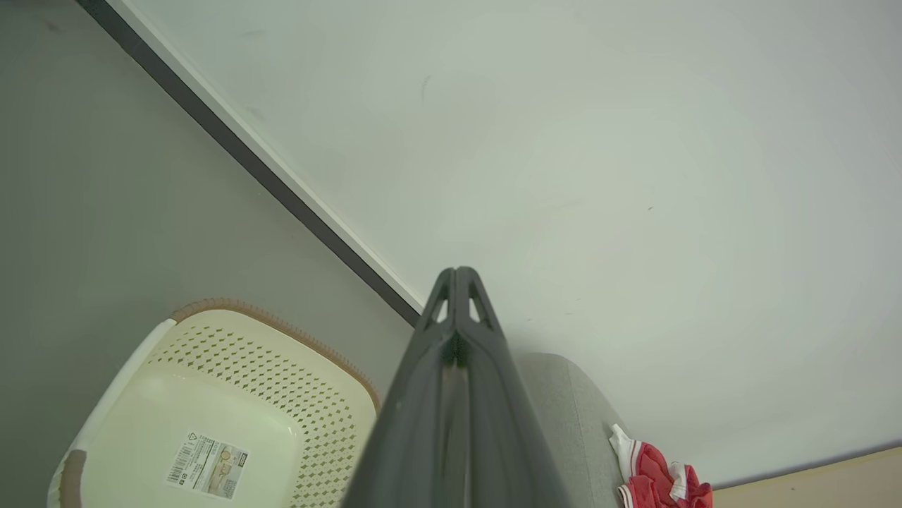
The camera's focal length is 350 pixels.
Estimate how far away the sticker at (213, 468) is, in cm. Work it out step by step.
True size ≈ 7.7 cm
Opposite edges: (175, 456), (240, 478)
Apparent size = sqrt((240 - 175)^2 + (478 - 456)^2) = 69 px
Distance from the camera = focal length * true size / apparent size = 350 * 7.7 / 69 = 39.1 cm
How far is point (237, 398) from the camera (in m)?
0.445
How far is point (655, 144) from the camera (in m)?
0.535
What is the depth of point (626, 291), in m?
0.722
